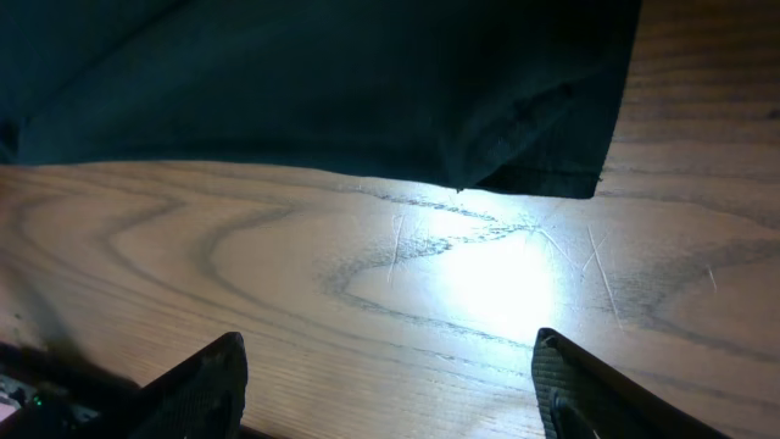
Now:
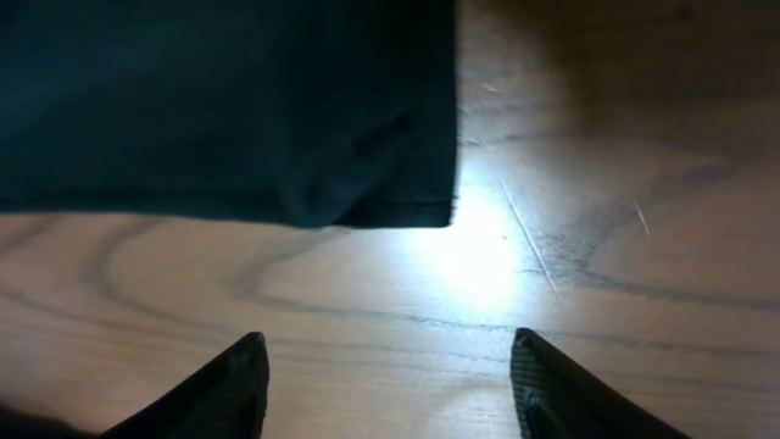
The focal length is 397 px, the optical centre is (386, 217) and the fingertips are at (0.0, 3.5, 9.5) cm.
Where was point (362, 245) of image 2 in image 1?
[450, 264]
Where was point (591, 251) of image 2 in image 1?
[660, 299]
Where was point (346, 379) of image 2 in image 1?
[408, 380]
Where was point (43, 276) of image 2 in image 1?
[155, 250]
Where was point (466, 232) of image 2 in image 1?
[547, 268]
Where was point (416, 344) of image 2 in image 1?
[480, 357]
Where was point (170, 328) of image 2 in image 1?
[254, 311]
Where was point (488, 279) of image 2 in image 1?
[559, 310]
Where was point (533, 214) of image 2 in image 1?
[612, 259]
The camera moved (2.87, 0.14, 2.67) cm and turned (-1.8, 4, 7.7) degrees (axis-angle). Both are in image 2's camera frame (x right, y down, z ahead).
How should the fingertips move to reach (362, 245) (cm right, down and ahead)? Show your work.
Match in image 1: (450, 264)
Lens distortion: small
Corrected for the turn = (450, 264) rotated by (1.8, -4, -7.7) degrees = (427, 244)
Disparity in x = 427 - 362 = 65 px
Pixels from centre = 427 - 386 = 41 px
Depth = (focal length * move right - pixels from centre * move ahead) / disparity = (397 * 2.87 - 41 * 2.67) / 65 = (1139.39 - 109.47) / 65 = 1029.92 / 65 = 15.8 cm
Right of the camera = (x - centre x) * depth / focal length = (362 - 386) * 15.8 / 397 = -1.0 cm
Down from the camera = (y - centre y) * depth / focal length = (245 - 217) * 15.8 / 397 = 1.1 cm
Offset = (right, down, depth) - fingertips = (-1.0, 1.1, 15.8) - (0.0, 3.5, 9.5) = (-1.0, -2.4, 6.3) cm
Between the fingers? no
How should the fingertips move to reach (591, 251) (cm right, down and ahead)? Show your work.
Match in image 1: (660, 299)
Lens distortion: small
Corrected for the turn = (660, 299) rotated by (1.8, -4, -7.7) degrees = (627, 249)
Disparity in x = 627 - 591 = 36 px
Pixels from centre = 627 - 386 = 241 px
Depth = (focal length * move right - pixels from centre * move ahead) / disparity = (397 * 2.87 - 241 * 2.67) / 36 = (1139.39 - 643.47) / 36 = 495.92 / 36 = 13.8 cm
Right of the camera = (x - centre x) * depth / focal length = (591 - 386) * 13.8 / 397 = 7.1 cm
Down from the camera = (y - centre y) * depth / focal length = (251 - 217) * 13.8 / 397 = 1.2 cm
Offset = (right, down, depth) - fingertips = (7.1, 1.2, 13.8) - (0.0, 3.5, 9.5) = (7.1, -2.3, 4.3) cm
Between the fingers? no
